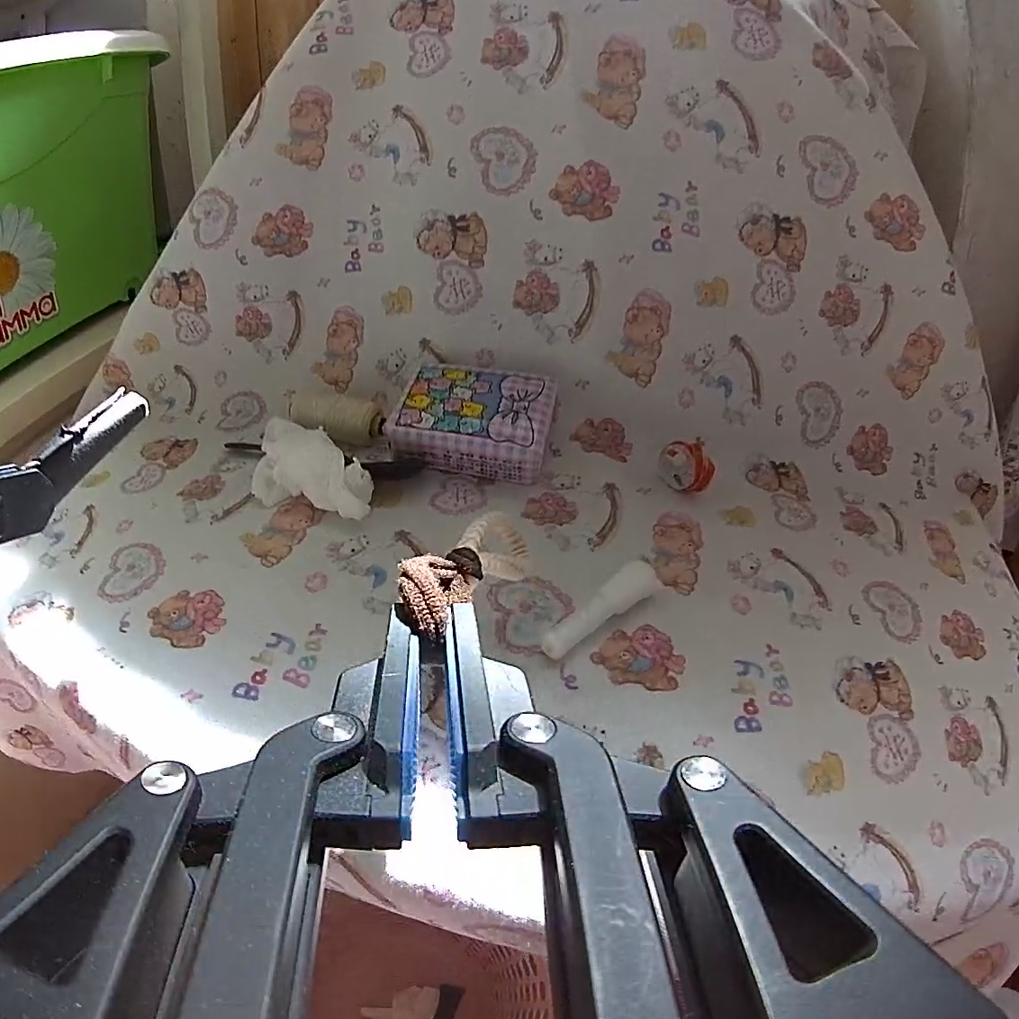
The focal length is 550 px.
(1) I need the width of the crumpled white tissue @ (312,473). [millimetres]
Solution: 32
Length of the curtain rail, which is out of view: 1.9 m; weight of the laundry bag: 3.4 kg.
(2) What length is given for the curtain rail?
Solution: 1.9 m
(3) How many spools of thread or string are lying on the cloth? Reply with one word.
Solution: One
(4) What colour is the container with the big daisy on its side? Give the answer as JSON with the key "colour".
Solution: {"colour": "green"}
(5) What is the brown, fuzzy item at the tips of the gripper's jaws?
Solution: It looks like a small bundle of brown fabric, possibly a hair tie.
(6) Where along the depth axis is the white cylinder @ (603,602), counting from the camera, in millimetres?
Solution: 186
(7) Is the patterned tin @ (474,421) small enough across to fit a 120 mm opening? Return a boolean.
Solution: True
